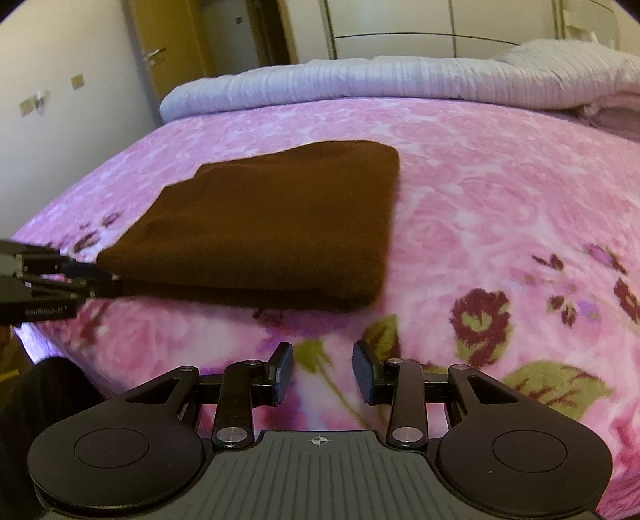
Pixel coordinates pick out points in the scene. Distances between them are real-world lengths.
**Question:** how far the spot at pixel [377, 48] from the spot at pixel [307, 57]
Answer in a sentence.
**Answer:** Going straight from the spot at pixel [377, 48] to the spot at pixel [307, 57] covers 50.3 centimetres.

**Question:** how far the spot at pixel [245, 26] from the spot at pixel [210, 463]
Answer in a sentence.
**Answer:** Going straight from the spot at pixel [245, 26] to the spot at pixel [210, 463] covers 344.5 centimetres.

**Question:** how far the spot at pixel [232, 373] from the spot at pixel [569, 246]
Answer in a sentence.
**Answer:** Going straight from the spot at pixel [232, 373] to the spot at pixel [569, 246] covers 25.3 centimetres.

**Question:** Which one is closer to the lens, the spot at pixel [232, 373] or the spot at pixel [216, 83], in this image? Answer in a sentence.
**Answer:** Of the spot at pixel [232, 373] and the spot at pixel [216, 83], the one in front from the camera's view is the spot at pixel [232, 373].

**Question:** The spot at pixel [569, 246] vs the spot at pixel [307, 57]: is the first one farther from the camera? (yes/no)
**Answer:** no

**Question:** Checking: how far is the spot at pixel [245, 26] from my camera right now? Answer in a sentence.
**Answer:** The estimated depth of the spot at pixel [245, 26] from the camera is 217.0 centimetres.

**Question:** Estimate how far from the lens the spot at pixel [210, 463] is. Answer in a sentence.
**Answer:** The spot at pixel [210, 463] lies at roughly 4.9 centimetres from the camera.

